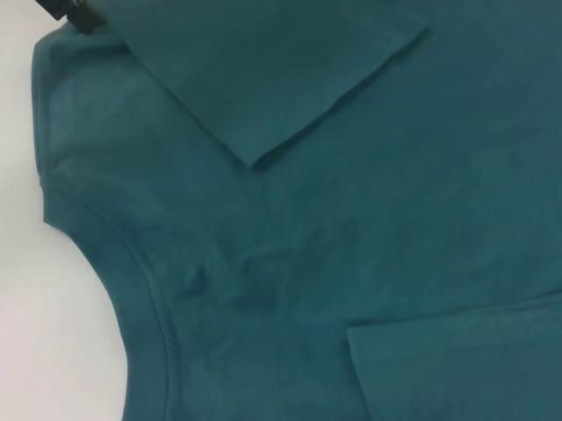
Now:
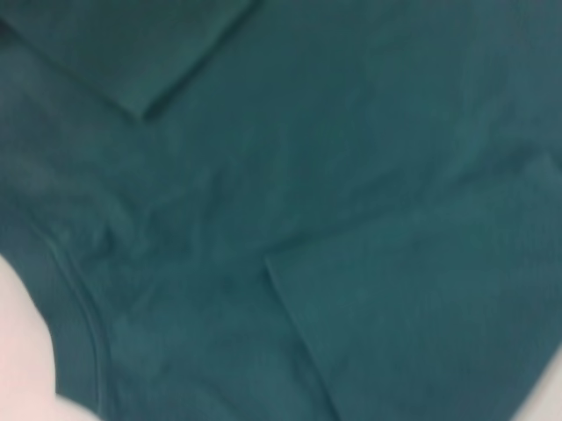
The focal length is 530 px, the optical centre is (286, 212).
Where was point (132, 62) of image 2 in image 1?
[250, 115]
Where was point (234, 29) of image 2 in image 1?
[351, 101]
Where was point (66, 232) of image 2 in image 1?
[162, 265]
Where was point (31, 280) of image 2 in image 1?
[121, 304]
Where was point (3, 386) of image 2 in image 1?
[72, 404]
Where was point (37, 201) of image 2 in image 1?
[141, 229]
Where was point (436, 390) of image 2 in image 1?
out of view
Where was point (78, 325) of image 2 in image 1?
[157, 359]
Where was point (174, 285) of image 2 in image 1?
[255, 338]
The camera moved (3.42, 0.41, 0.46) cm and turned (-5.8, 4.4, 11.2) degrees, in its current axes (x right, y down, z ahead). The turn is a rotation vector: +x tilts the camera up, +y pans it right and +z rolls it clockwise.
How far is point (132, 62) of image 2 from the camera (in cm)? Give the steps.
Same point in image 1: (250, 115)
Lens distortion: small
With the camera's turn undone = (250, 115) rotated by (5.8, -4.4, -11.2) degrees = (184, 71)
Disparity in x = 184 - 132 = 52 px
Pixels from centre = 184 - 286 = -102 px
Depth = (focal length * move right - pixels from centre * move ahead) / disparity = (530 * 3.42 - (-102) * 0.46) / 52 = (1812.6 - (-46.92)) / 52 = 1859.52 / 52 = 35.8 cm
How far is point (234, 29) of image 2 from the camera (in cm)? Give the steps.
Same point in image 1: (351, 101)
Lens distortion: small
With the camera's turn undone = (351, 101) rotated by (5.8, -4.4, -11.2) degrees = (283, 38)
Disparity in x = 283 - 234 = 49 px
Pixels from centre = 283 - 286 = -3 px
Depth = (focal length * move right - pixels from centre * move ahead) / disparity = (530 * 3.42 - (-3) * 0.46) / 49 = (1812.6 - (-1.38)) / 49 = 1813.98 / 49 = 37.0 cm
